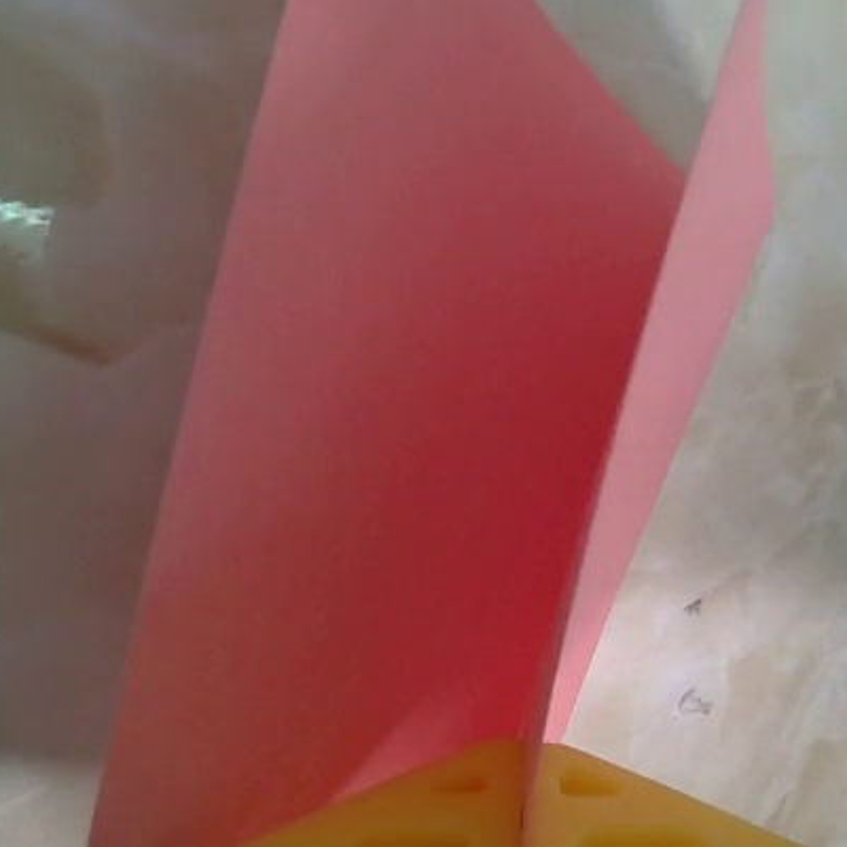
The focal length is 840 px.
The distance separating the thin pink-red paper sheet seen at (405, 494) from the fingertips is four centimetres.
